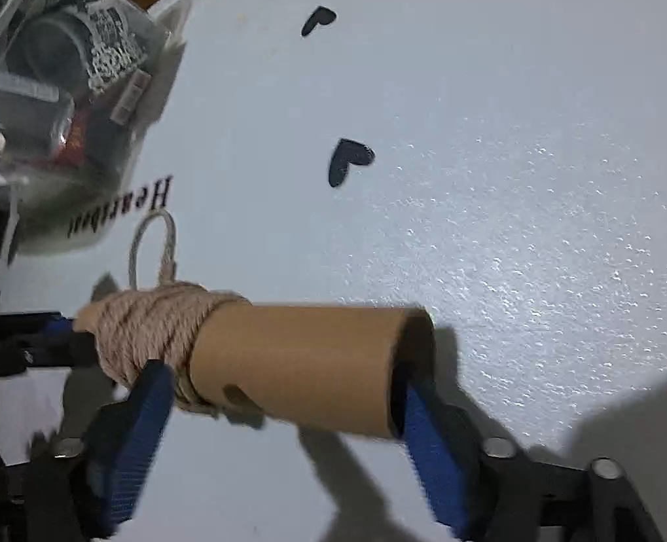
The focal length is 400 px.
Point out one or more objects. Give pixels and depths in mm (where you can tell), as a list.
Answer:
- table (540, 141): 128 mm
- rope tube (305, 364)

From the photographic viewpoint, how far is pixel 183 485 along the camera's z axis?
185mm

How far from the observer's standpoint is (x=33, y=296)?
413mm

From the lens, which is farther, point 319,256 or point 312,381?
point 319,256

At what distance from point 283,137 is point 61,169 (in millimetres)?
240

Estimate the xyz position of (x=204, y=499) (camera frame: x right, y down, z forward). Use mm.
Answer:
(-62, 117, 175)

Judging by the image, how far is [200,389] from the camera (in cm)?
13.3

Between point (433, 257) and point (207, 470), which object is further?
point (207, 470)

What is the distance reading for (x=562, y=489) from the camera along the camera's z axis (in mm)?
66

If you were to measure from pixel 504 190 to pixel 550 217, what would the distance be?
2.0 centimetres

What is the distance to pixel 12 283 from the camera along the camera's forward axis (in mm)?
517

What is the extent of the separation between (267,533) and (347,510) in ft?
0.146

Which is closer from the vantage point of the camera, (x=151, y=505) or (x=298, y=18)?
(x=151, y=505)

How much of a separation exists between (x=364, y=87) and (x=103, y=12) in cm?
29.0

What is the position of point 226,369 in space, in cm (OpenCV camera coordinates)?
(-3.4, 3.2, 12.3)

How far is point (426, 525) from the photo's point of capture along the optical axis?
117 millimetres

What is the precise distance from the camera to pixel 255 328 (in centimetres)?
12.3

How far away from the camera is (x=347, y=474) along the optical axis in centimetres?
13.9
